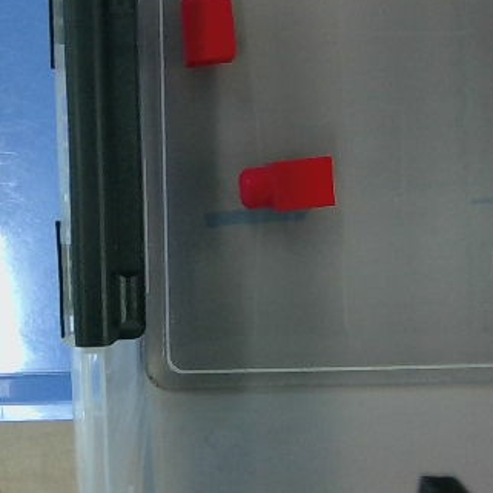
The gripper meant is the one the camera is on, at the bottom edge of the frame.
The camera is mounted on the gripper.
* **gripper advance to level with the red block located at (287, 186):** 28.8 cm
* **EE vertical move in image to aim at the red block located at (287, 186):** up
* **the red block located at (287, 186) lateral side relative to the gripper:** right
